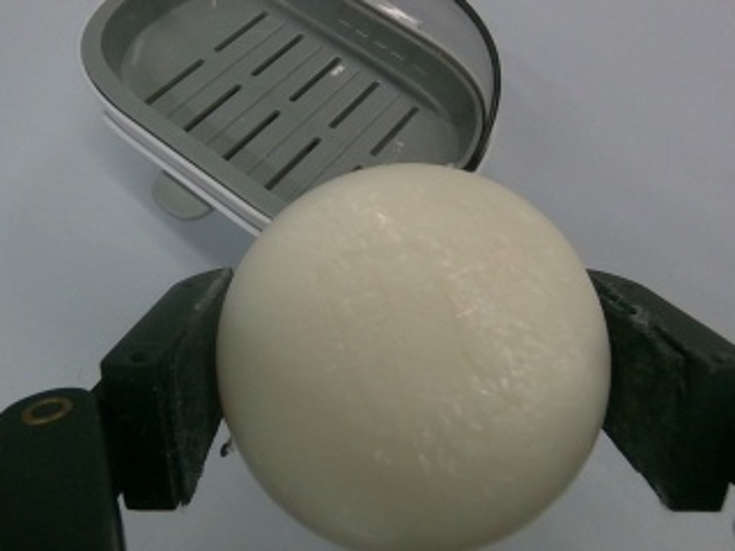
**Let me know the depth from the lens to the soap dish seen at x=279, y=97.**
Approx. 162 millimeters.

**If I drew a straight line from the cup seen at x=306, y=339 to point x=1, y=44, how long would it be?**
No cup in view.

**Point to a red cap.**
Not visible.

